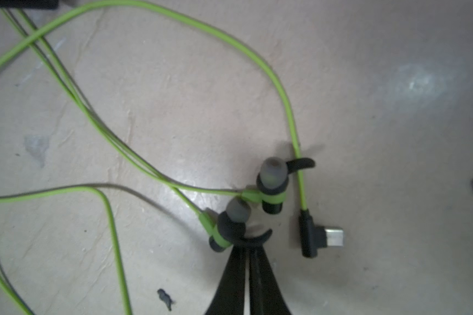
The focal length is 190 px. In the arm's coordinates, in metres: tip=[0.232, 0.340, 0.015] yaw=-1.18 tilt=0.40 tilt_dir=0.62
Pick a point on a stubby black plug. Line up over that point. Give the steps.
Stubby black plug: pixel (317, 236)
Going straight down, the gripper lands at: (249, 250)
Error right in the image ~ 0.034 m
Error up in the image ~ 0.012 m
Image right, in the arm's axes = (cos(yaw), sin(yaw)) = (cos(-1.18), sin(-1.18)) = (0.381, -0.925)
Image up, in the arm's axes = (-sin(yaw), cos(yaw)) = (0.925, 0.381)
Move = error right * image right + error up * image up = 0.034 * (0.381, -0.925) + 0.012 * (0.925, 0.381) = (0.024, -0.027) m
New position = tip + move = (0.232, 0.340) + (0.024, -0.027) = (0.256, 0.313) m
Distance to move = sqrt(0.024**2 + (-0.027)**2) = 0.036 m
Already lined up (within 0.02 m)? 0.036 >= 0.02, so no
